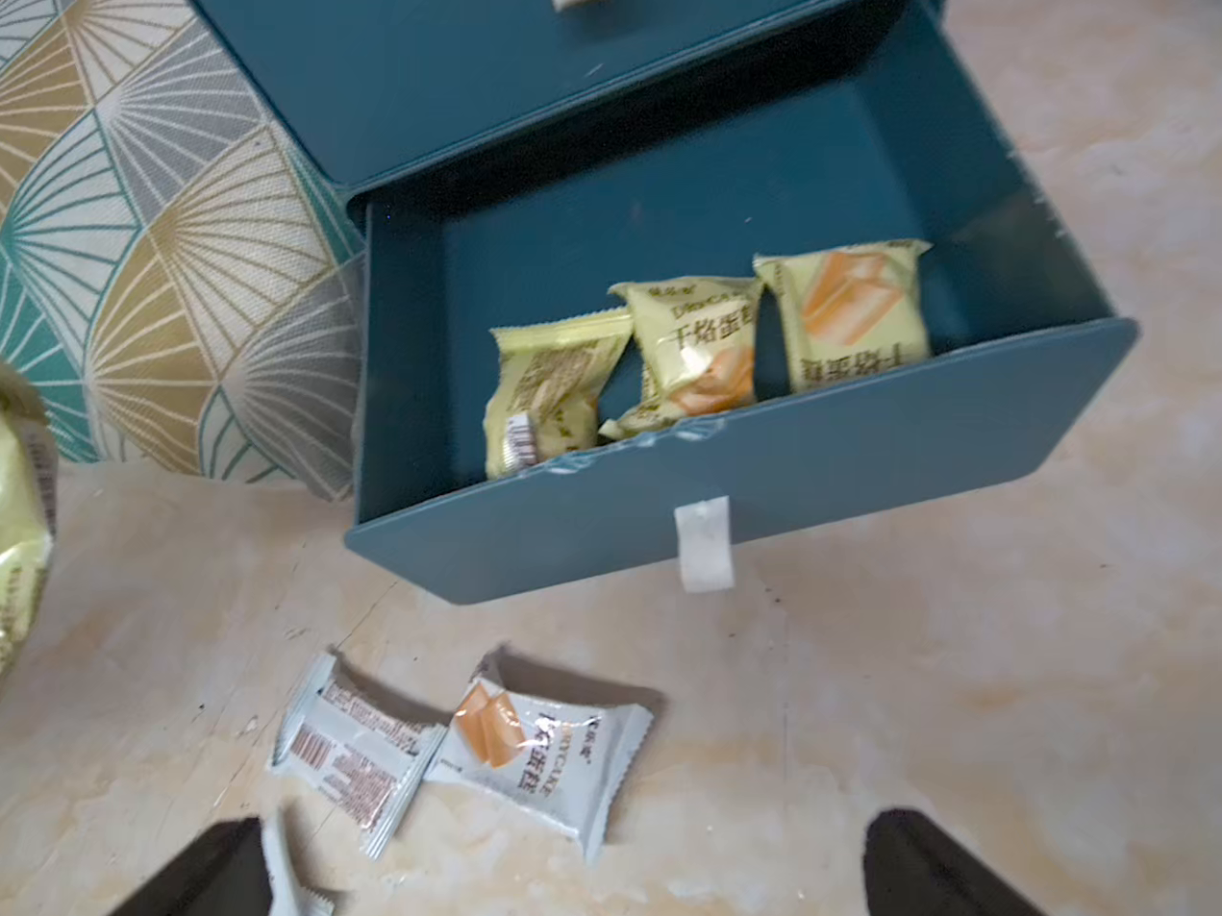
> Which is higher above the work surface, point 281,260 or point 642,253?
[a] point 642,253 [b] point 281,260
b
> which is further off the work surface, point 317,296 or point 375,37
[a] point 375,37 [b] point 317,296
a
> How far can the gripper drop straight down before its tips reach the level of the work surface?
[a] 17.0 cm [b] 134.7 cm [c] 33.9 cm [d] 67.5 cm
a
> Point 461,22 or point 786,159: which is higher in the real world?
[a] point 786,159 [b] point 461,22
b
